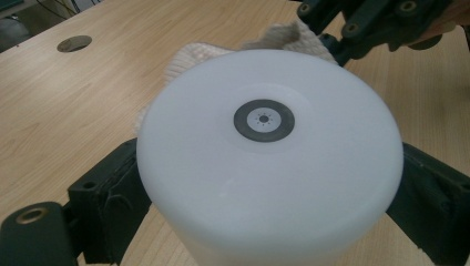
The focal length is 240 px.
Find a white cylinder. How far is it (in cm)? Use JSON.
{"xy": [269, 196], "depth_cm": 5.1}
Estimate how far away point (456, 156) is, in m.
0.20
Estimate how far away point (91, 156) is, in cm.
21.7
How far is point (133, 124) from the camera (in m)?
0.24
